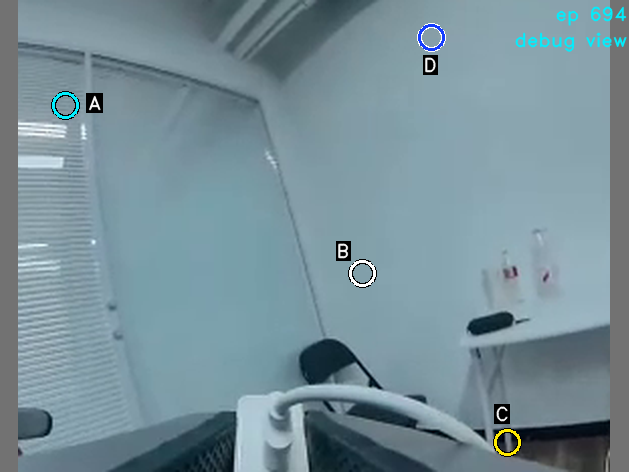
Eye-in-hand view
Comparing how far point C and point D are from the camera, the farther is point D.
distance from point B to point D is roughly 1.42 m
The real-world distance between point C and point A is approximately 2.62 m.
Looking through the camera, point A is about 1.01 m away.
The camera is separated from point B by 1.83 m.
